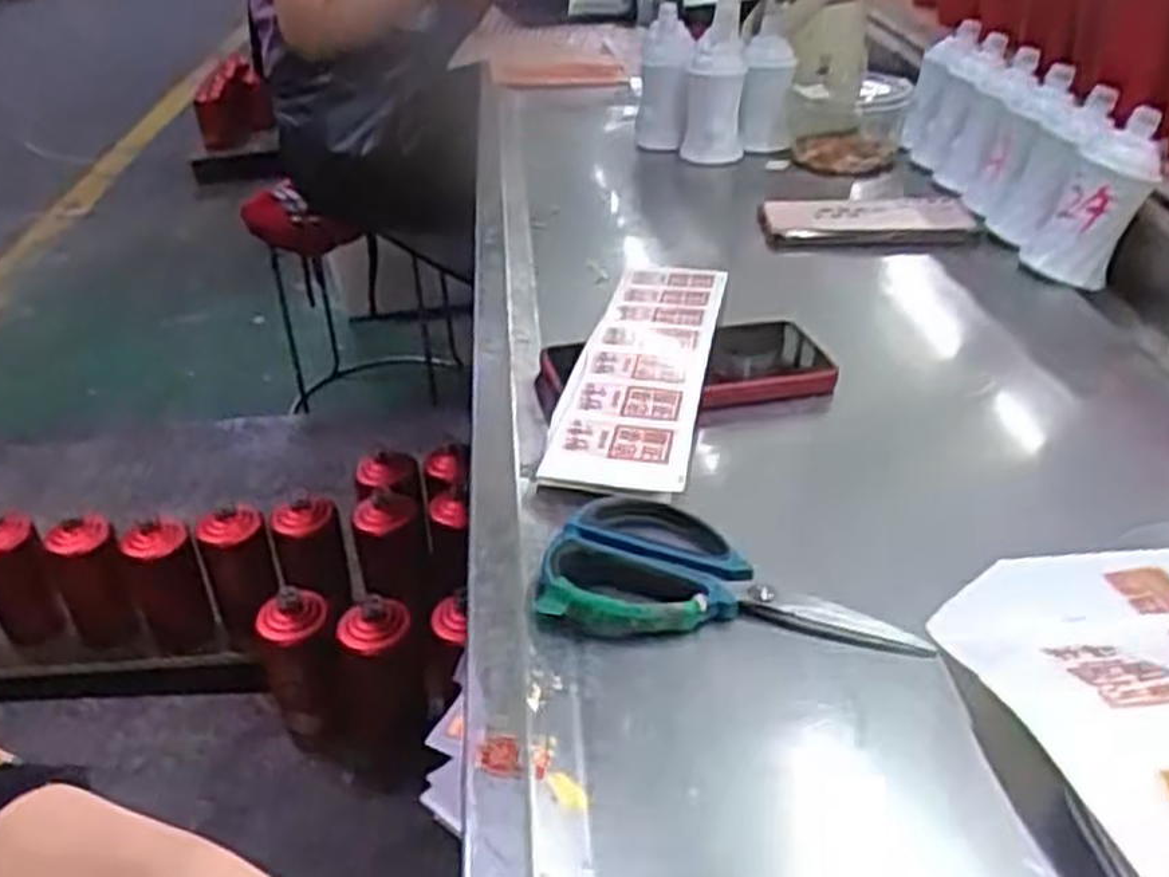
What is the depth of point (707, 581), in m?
0.463
